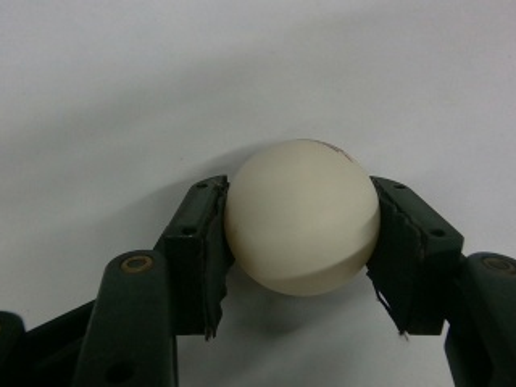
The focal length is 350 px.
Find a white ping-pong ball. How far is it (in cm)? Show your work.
Pixel: (300, 213)
Endpoints: (224, 217), (379, 217)
Size in pixels = 379 - 224 = 155 px
Real size ≈ 3.3 cm
Distance = focal length · real size / size in pixels = 350 · 3.3 / 155 = 7.5 cm
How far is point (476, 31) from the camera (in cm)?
12.8
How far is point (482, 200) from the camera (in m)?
0.115
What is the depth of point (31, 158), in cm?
10.8
